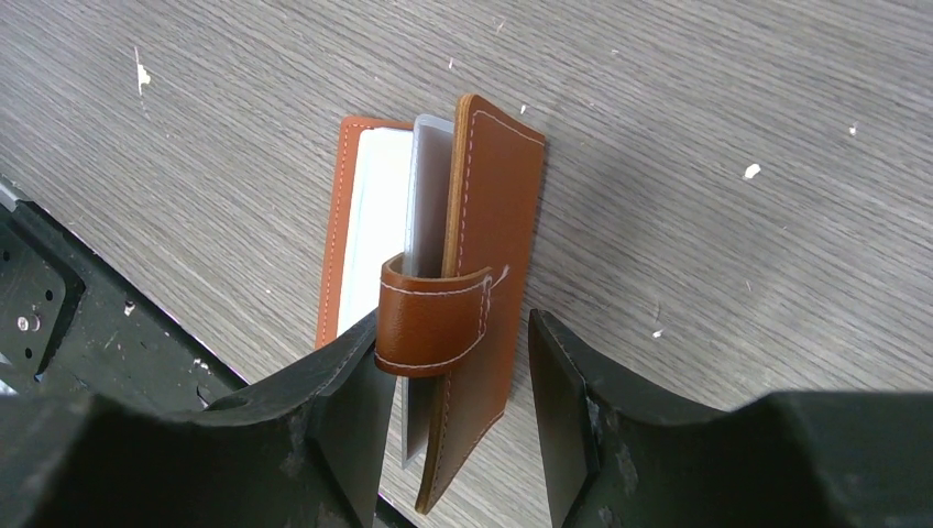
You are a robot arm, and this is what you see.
Prompt: Is the tan-brown leather folding card holder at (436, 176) still farther away than 2.3 centimetres along the line the tool tip is pointing? Return a boolean.
Response: false

Prompt: Sideways move to line up with the tan-brown leather folding card holder, please. [centimetres]
Response: left 0.5 centimetres

